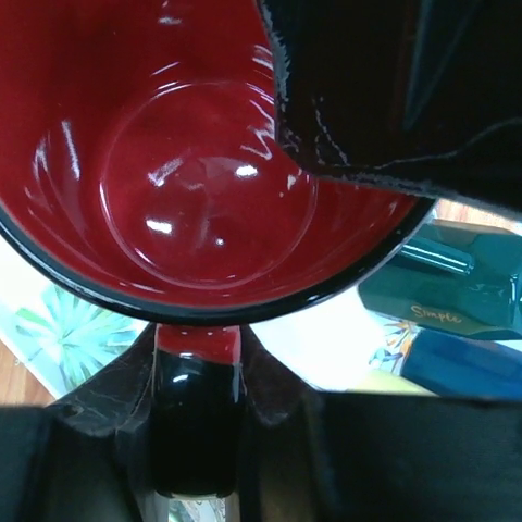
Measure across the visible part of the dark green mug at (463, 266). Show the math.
Physical span ≈ 7.4 cm
Opposite edges: (448, 332), (473, 225)
Span in the image = √((473 - 448)² + (332 - 225)²) = 110 px
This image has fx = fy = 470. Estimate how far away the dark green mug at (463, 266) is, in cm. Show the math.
Distance = focal length · physical span / span in the image = 470 · 7.4 / 110 = 31.6 cm
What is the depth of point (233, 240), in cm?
14.5
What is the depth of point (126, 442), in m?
0.06
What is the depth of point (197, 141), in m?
0.15
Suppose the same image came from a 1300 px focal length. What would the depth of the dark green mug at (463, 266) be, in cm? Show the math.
Distance = focal length · physical span / span in the image = 1300 · 7.4 / 110 = 87.5 cm
